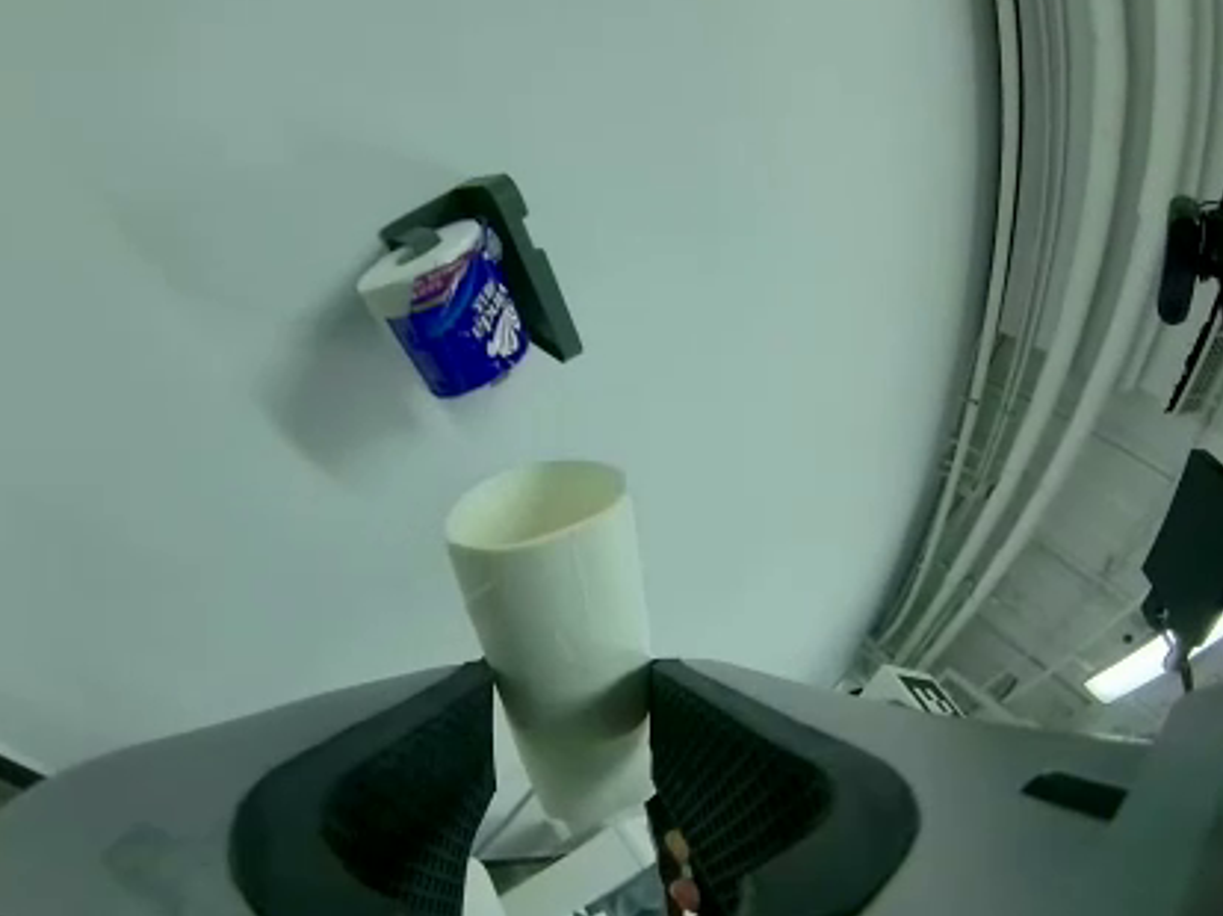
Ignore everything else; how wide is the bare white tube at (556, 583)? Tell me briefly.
About 4 cm.
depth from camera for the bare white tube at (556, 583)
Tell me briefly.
Approximately 8 cm.
